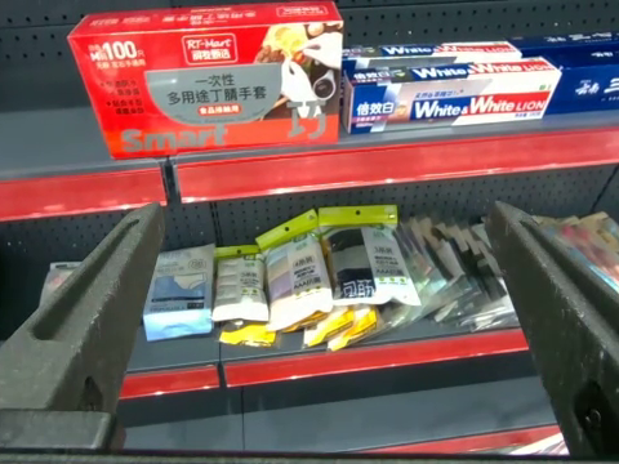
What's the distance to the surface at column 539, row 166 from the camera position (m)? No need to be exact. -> 0.47
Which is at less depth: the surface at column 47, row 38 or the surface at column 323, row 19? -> surface at column 323, row 19
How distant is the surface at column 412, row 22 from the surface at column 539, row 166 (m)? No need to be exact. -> 0.32
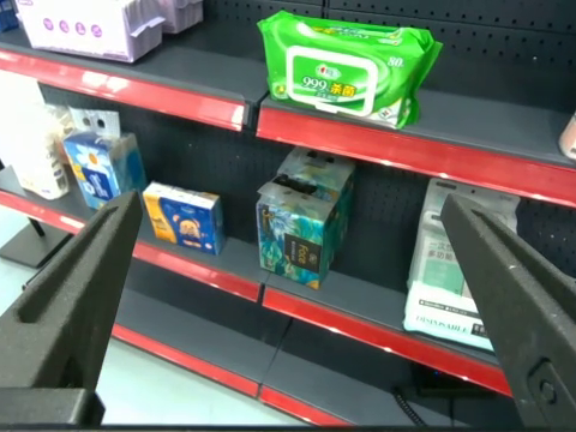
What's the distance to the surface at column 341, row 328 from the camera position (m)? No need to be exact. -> 0.75
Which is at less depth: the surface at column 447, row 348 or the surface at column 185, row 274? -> surface at column 447, row 348
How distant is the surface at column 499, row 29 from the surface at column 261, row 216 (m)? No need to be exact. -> 0.48
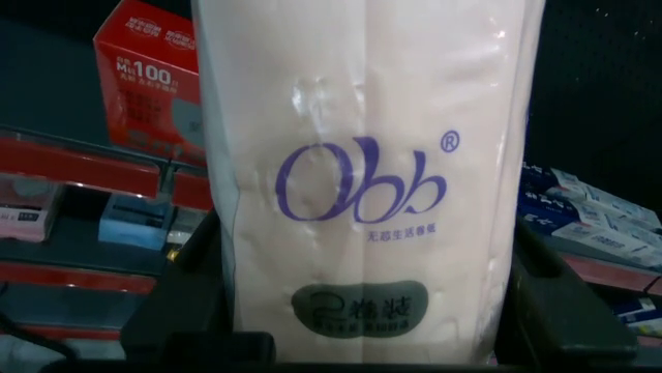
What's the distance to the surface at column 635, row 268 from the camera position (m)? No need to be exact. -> 0.60
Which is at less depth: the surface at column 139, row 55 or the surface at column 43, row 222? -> surface at column 139, row 55
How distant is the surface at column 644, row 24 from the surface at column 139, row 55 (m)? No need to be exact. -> 0.72
